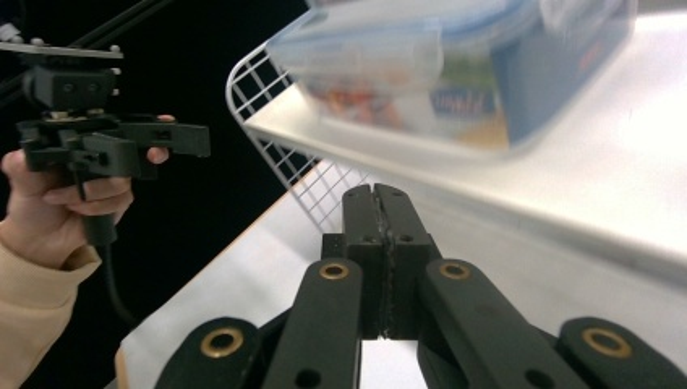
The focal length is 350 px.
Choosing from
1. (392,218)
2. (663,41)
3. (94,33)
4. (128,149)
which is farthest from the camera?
(94,33)

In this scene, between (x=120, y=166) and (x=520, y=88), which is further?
(x=120, y=166)

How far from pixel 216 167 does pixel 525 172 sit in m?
1.07

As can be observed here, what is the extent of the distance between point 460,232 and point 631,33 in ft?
0.79

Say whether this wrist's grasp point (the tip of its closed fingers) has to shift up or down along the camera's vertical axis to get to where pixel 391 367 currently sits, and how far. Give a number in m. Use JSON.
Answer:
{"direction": "down", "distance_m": 0.153}

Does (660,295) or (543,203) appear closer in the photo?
(543,203)

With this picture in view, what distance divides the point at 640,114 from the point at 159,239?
45.29 inches

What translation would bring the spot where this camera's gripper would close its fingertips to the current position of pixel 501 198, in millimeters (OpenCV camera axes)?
(56, -5, 32)

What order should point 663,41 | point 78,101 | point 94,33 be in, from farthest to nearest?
point 94,33
point 78,101
point 663,41

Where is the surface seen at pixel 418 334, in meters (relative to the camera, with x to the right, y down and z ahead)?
(0.017, 0.031, 0.078)

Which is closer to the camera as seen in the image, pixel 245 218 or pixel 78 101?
pixel 78 101

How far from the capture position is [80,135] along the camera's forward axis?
243 millimetres

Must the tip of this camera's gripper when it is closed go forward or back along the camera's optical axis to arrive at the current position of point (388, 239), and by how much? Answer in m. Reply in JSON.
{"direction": "back", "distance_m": 0.030}

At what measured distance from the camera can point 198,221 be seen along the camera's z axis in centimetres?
111.0

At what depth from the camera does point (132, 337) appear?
1.766 ft

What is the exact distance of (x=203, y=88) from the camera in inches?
40.70

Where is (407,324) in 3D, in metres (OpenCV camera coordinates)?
(0.015, 0.030, 0.080)

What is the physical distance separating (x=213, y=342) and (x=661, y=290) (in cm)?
32.8

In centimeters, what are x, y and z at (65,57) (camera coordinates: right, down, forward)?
(-21.1, -10.4, 26.6)

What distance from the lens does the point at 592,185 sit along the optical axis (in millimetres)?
128

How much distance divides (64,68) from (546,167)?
13.04 inches

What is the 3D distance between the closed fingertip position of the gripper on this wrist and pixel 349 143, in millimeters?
128

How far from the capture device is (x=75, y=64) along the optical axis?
0.28 meters

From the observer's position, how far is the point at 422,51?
5.59 inches

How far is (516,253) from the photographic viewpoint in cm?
33.3

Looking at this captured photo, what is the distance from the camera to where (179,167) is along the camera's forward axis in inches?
40.99

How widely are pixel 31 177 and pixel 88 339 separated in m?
1.13
